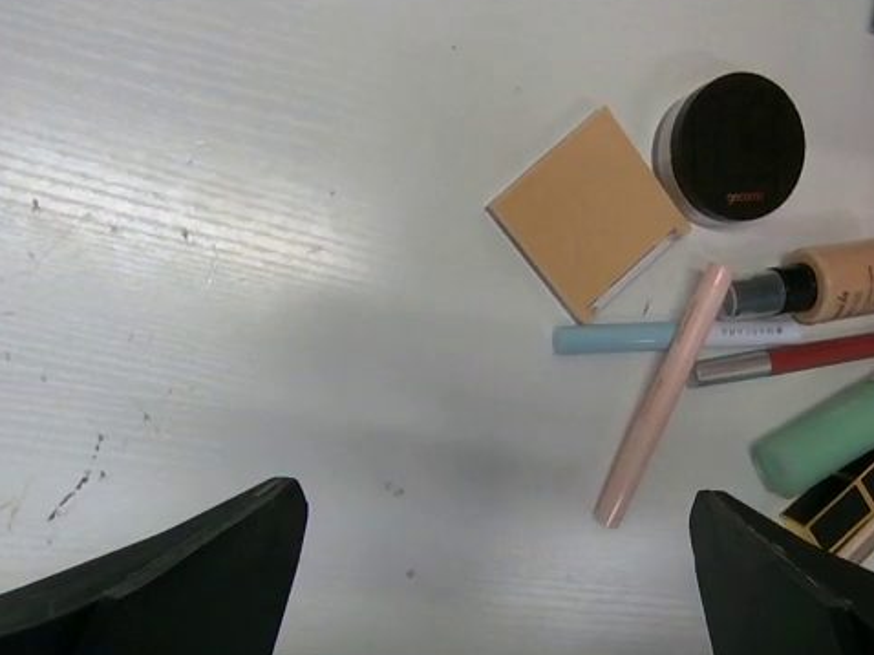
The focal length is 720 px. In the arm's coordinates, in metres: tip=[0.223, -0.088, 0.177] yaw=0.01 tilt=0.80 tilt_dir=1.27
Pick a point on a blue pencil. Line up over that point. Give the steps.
Blue pencil: at (606, 337)
Spot straight below the gripper: (393, 407)
Error right in the picture ≈ 0.094 m
Error up in the picture ≈ 0.029 m
Picture right, in the arm's axes = (cos(yaw), sin(yaw)) = (cos(0.01), sin(0.01)) = (1.000, 0.010)
Picture up, in the arm's axes = (-sin(yaw), cos(yaw)) = (-0.010, 1.000)
Move = error right × picture right + error up × picture up = 0.094 × (1.000, 0.010) + 0.029 × (-0.010, 1.000) = (0.094, 0.030) m
New position = tip + move = (0.223, -0.088) + (0.094, 0.030) = (0.317, -0.058) m
Distance to move = √(0.094² + 0.030²) = 0.099 m
Lined up before moving (within 0.02 m)? 0.099 ≥ 0.02, so no
